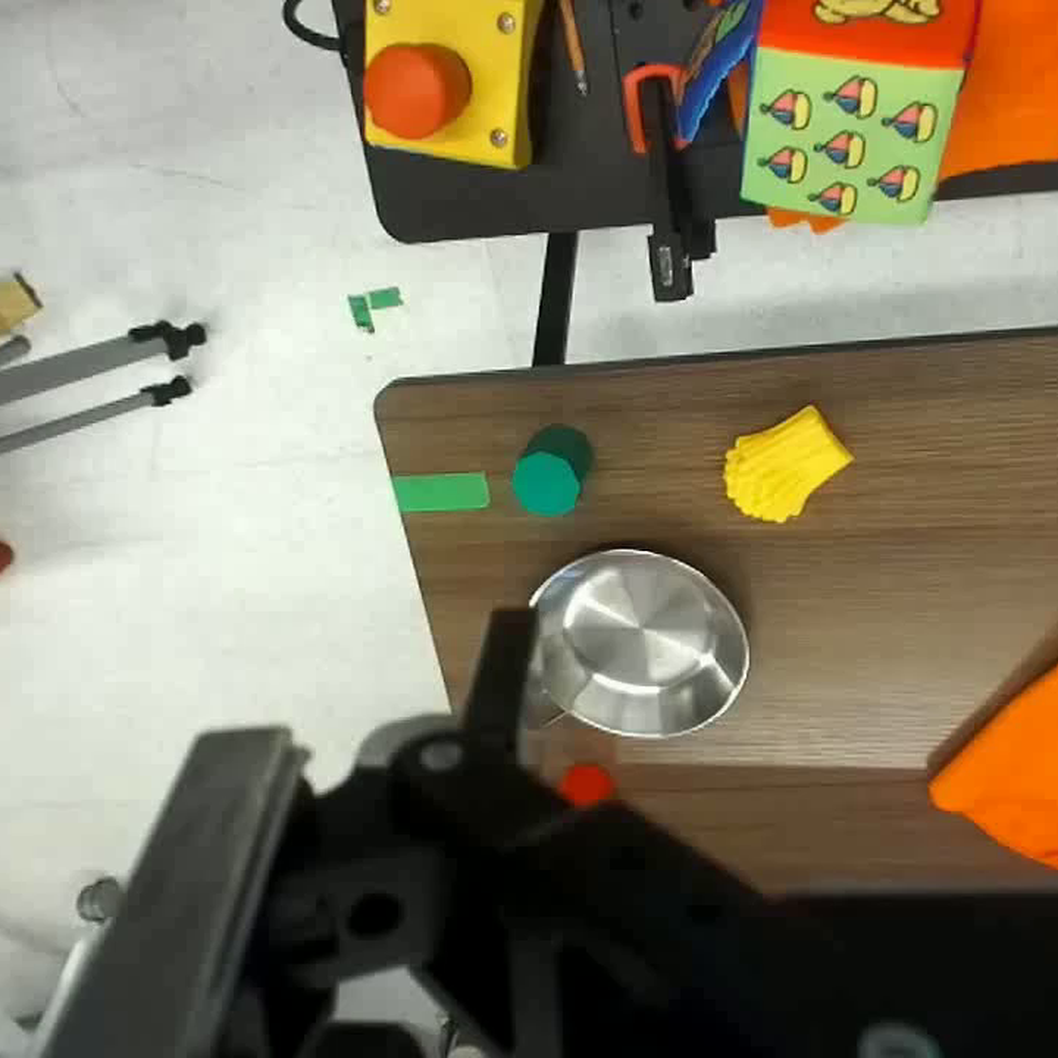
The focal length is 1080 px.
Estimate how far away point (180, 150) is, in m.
1.304
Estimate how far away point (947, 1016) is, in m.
0.073
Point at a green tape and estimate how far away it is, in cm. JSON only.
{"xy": [432, 494], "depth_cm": 65.6}
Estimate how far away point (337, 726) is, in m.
1.751
